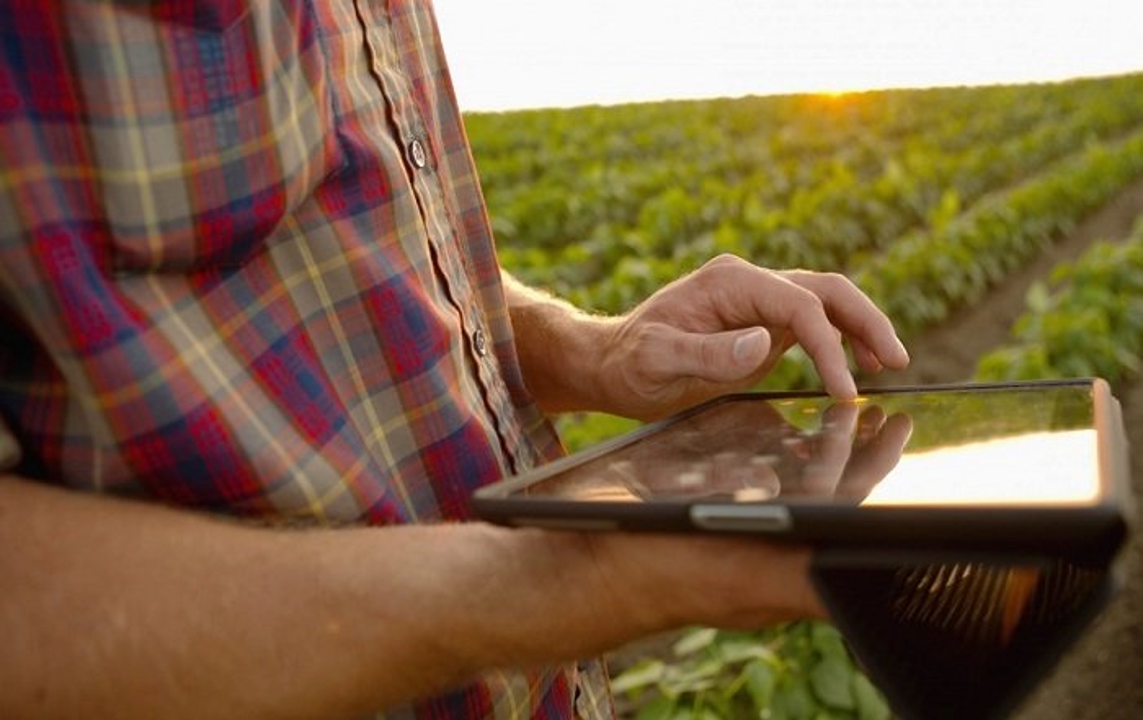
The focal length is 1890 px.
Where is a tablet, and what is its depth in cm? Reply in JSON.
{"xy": [856, 472], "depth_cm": 67.2}
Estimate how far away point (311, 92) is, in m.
0.75
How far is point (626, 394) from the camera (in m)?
0.93
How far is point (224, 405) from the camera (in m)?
0.70
